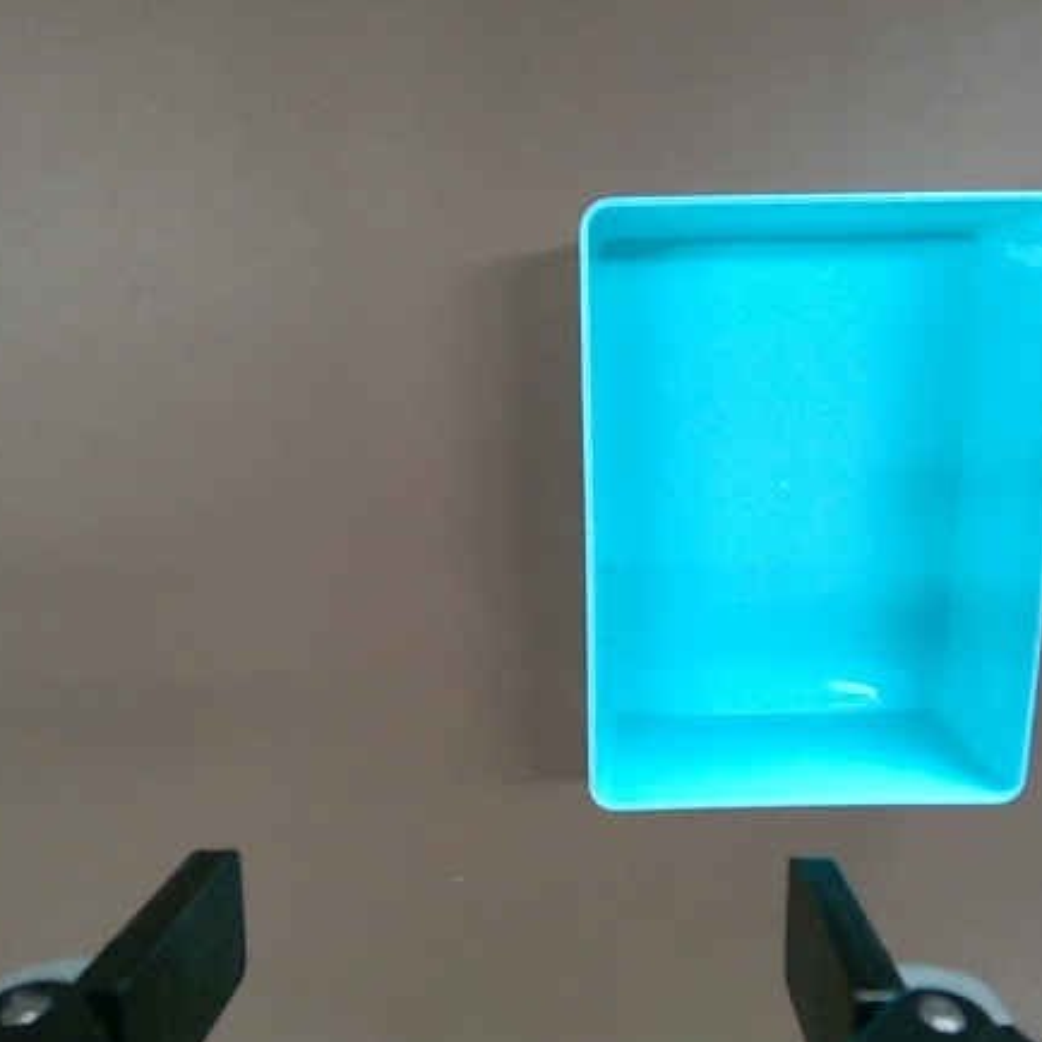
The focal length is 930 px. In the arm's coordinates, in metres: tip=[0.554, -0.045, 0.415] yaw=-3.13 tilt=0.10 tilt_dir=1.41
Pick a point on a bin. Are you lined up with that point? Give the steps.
Bin: pixel (1004, 512)
Spot straight below the gripper: (571, 491)
Gap right in the picture ≈ 0.235 m
Gap up in the picture ≈ -0.001 m
Picture right, in the arm's axes = (cos(yaw), sin(yaw)) = (cos(-3.13), sin(-3.13)) = (-1.000, -0.012)
Picture up, in the arm's axes = (-sin(yaw), cos(yaw)) = (0.012, -1.000)
Move = gap right * picture right + gap up * picture up = 0.235 * (-1.000, -0.012) + (-0.001) * (0.012, -1.000) = (-0.235, -0.002) m
Goal = tip + move = (0.554, -0.045) + (-0.235, -0.002) = (0.319, -0.047) m
Length of the move = sqrt((-0.235)^2 + (-0.002)^2) = 0.235 m
Lined up (within 0.02 m)? 0.235 >= 0.02, so no
